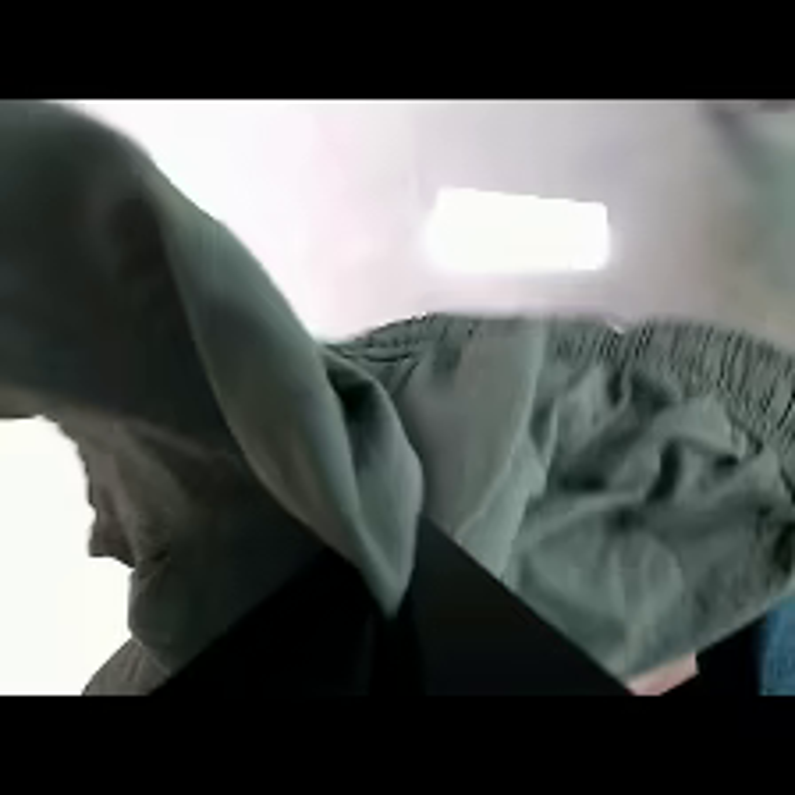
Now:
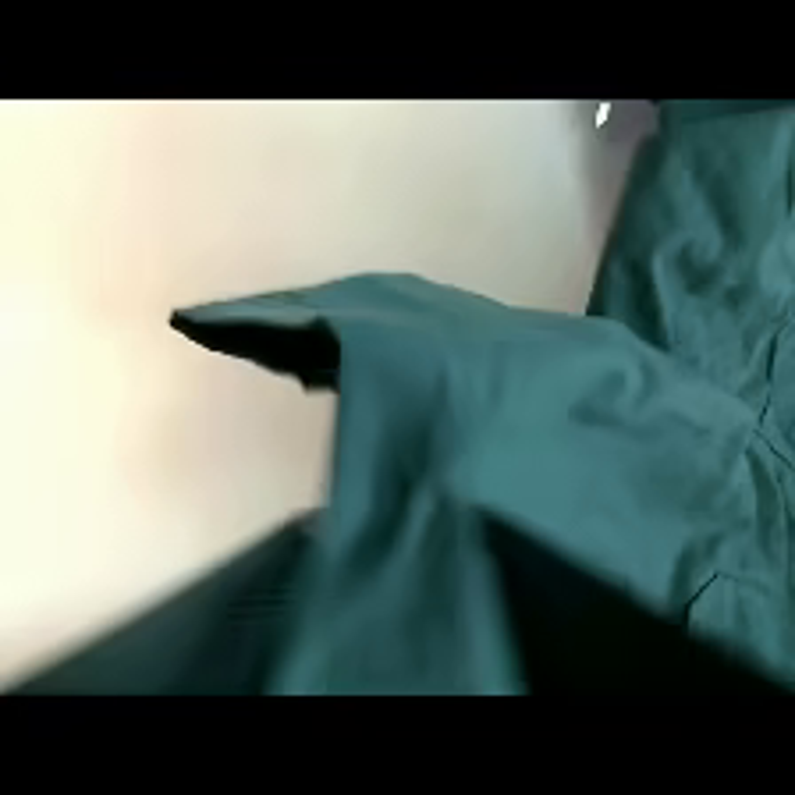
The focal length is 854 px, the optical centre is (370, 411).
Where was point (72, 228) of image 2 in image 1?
out of view
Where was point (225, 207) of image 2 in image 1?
out of view
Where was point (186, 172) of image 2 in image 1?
out of view
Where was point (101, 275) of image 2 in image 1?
out of view
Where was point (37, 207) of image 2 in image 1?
out of view
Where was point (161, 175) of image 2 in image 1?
out of view
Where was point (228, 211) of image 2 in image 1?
out of view
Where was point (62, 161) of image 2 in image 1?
out of view
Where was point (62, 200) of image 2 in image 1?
out of view
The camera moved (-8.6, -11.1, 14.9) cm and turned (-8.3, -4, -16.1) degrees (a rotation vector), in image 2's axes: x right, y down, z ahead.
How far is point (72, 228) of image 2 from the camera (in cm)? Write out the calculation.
In image 1: out of view, so can't triangulate
Estimated depth ≈ 19.2 cm
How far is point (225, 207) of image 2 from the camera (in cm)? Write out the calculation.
In image 1: out of view, so can't triangulate
Estimated depth ≈ 21.0 cm
